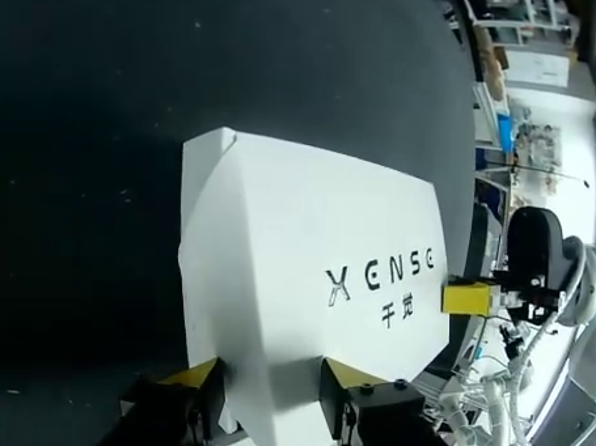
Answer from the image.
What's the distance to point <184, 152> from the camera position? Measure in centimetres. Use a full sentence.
Point <184, 152> is at a depth of 11.9 centimetres.
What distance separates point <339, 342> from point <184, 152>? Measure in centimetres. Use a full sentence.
Point <184, 152> lies at a distance from point <339, 342> of about 11.6 centimetres.
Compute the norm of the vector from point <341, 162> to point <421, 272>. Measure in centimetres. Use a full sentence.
Measured point to point, point <341, 162> and point <421, 272> are 10.3 centimetres apart.
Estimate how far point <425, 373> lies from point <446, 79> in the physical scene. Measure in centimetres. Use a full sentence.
Point <446, 79> and point <425, 373> sit about 196.3 centimetres from each other.
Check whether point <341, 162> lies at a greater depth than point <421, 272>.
No
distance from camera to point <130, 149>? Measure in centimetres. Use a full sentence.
From where the picture was taken, point <130, 149> is about 10.2 centimetres away.
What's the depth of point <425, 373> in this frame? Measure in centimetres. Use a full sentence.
Point <425, 373> appears at a camera distance of 166.2 centimetres.
